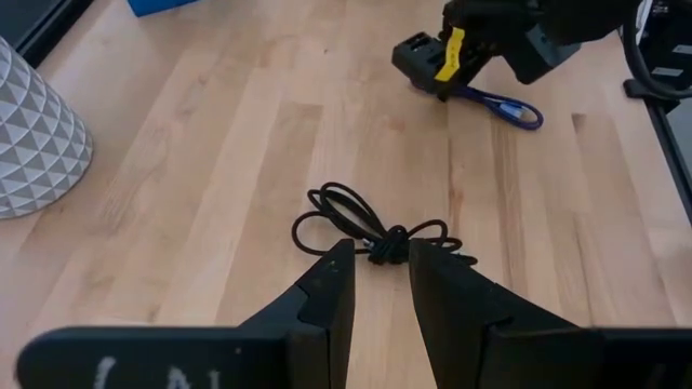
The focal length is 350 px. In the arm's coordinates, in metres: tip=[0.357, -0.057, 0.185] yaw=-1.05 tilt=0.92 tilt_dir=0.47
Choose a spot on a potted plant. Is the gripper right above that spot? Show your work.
Potted plant: pixel (31, 129)
Going straight down, the gripper lands at: (349, 354)
Gap right in the picture ~ -0.262 m
Gap up in the picture ~ 0.157 m
Picture right, in the arm's axes = (cos(yaw), sin(yaw)) = (cos(-1.05), sin(-1.05)) = (0.498, -0.867)
Picture up, in the arm's axes = (-sin(yaw), cos(yaw)) = (0.867, 0.498)
Move = gap right * picture right + gap up * picture up = -0.262 * (0.498, -0.867) + 0.157 * (0.867, 0.498) = (0.006, 0.305) m
Target = tip + move = (0.357, -0.057) + (0.006, 0.305) = (0.363, 0.248) m
Distance to move = sqrt(0.006**2 + 0.305**2) = 0.305 m
Lined up (within 0.02 m)? 0.305 >= 0.02, so no
